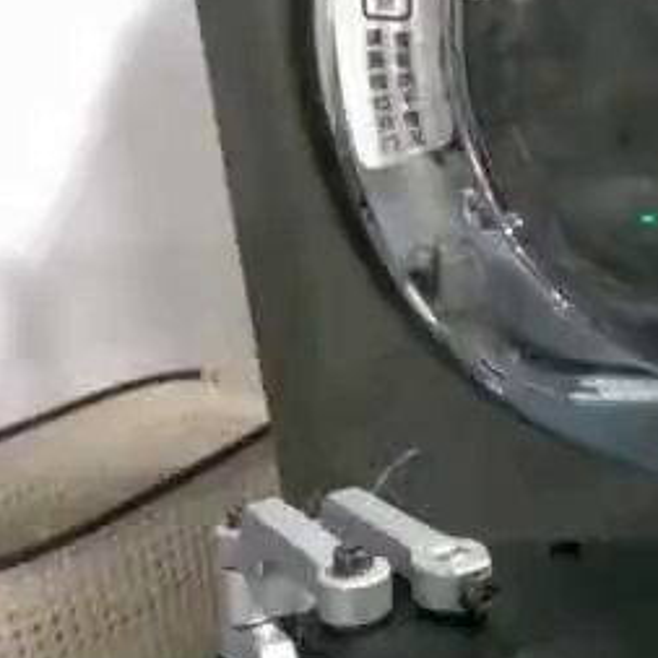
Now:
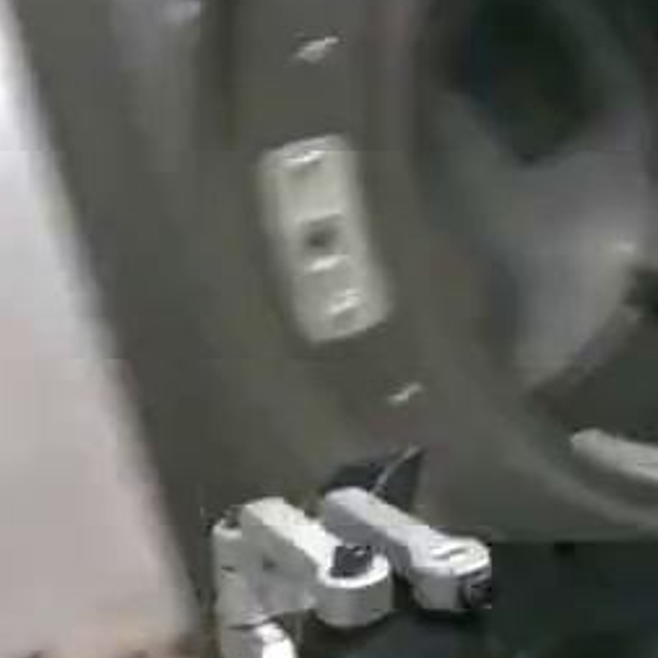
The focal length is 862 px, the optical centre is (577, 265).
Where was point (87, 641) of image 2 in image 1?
[233, 372]
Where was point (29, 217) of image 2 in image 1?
hidden
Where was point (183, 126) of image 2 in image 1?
out of view
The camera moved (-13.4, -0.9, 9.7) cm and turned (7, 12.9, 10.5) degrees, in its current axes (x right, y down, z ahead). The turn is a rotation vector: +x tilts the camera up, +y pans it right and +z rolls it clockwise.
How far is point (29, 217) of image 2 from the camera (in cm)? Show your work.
Match in image 1: hidden, so can't triangulate
Depth by eye ≈ 94.5 cm
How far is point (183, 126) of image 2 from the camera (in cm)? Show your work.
Match in image 1: out of view, so can't triangulate
Depth by eye ≈ 34.1 cm
